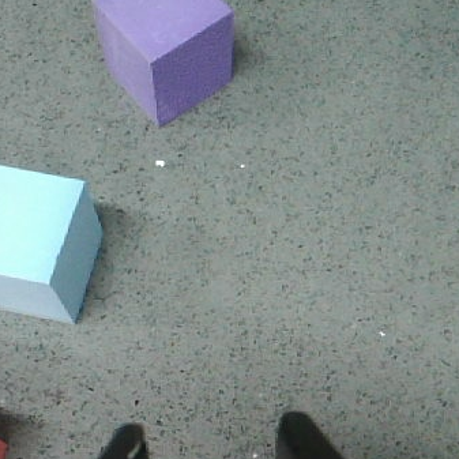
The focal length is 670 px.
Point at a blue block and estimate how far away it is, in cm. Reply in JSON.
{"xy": [19, 240], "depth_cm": 33.3}
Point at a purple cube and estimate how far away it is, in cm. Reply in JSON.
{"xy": [165, 29], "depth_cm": 38.5}
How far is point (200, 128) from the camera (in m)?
0.431
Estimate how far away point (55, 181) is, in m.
0.346
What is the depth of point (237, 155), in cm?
42.3
